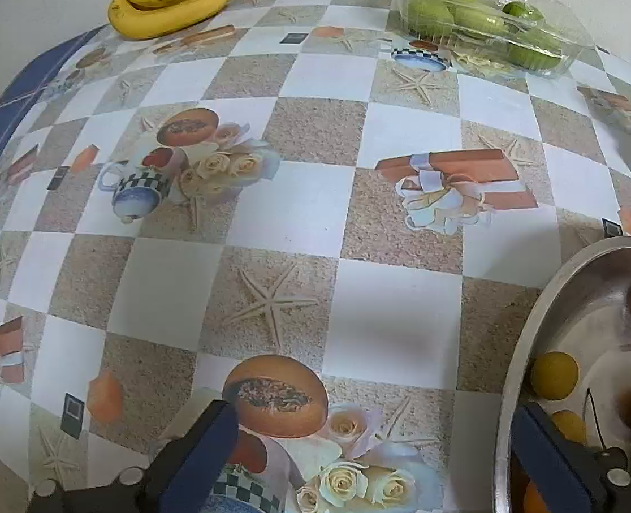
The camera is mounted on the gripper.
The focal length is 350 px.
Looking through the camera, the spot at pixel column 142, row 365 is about 169 millimetres away.
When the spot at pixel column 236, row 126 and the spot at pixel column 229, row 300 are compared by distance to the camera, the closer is the spot at pixel column 229, row 300.
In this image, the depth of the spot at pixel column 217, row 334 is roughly 172 millimetres.
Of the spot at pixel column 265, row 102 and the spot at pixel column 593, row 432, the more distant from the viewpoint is the spot at pixel column 265, row 102.
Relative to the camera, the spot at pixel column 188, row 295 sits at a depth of 183 millimetres.
